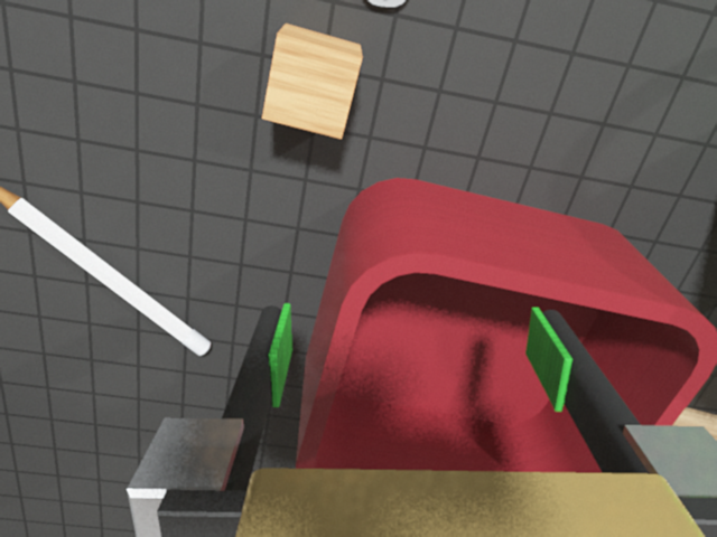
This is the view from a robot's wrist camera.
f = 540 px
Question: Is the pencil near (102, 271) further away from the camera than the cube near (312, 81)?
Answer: Yes.

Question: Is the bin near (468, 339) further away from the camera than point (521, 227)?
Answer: Yes.

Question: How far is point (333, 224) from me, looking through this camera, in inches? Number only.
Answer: 9.4

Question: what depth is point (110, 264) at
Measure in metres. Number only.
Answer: 0.245

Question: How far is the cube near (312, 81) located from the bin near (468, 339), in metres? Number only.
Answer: 0.149

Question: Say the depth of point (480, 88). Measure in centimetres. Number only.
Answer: 21.0

